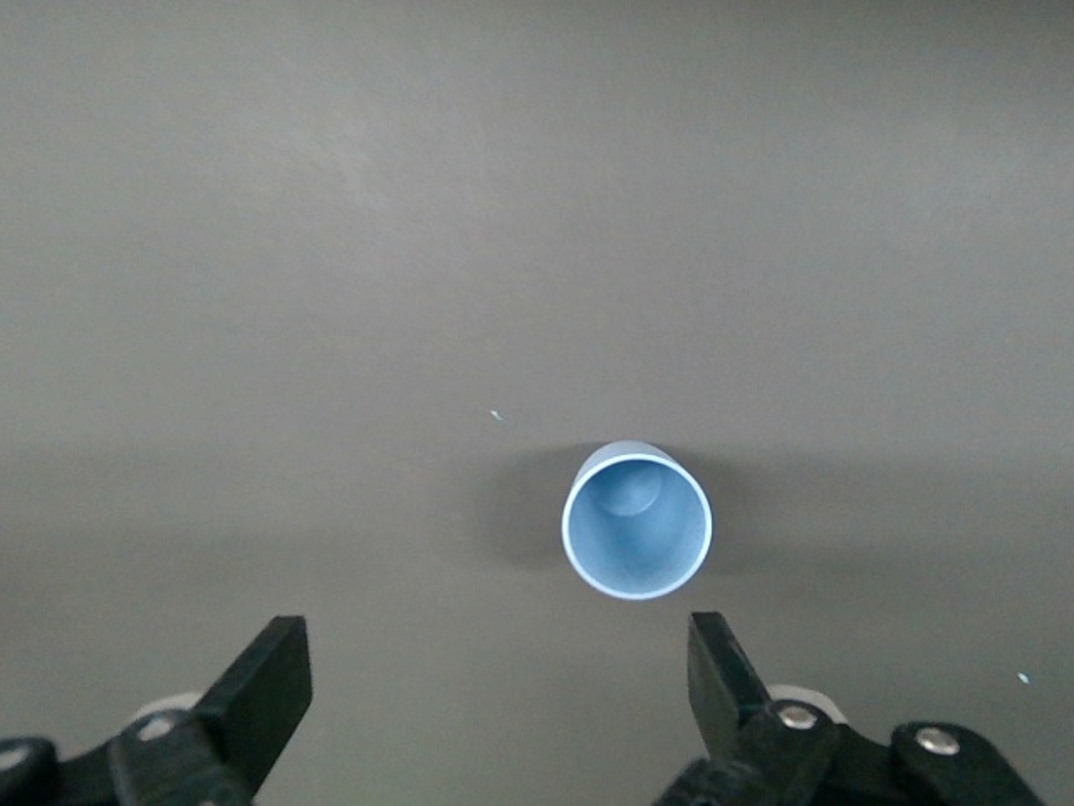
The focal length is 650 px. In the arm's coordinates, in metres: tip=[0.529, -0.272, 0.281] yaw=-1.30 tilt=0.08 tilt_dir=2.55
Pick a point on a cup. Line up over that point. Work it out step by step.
Cup: at (635, 512)
Spot straight below the gripper: (552, 442)
Gap right in the picture ≈ 0.056 m
Gap up in the picture ≈ -0.049 m
Picture right, in the arm's axes = (cos(yaw), sin(yaw)) = (cos(-1.30), sin(-1.30)) = (0.267, -0.964)
Picture up, in the arm's axes = (-sin(yaw), cos(yaw)) = (0.964, 0.267)
Move = gap right × picture right + gap up × picture up = 0.056 × (0.267, -0.964) + (-0.049) × (0.964, 0.267) = (-0.032, -0.067) m
New position = tip + move = (0.529, -0.272) + (-0.032, -0.067) = (0.497, -0.339) m
Distance to move = √((-0.032)² + (-0.067)²) = 0.074 m
Lined up before the move (within 0.02 m)? 0.074 ≥ 0.02, so no
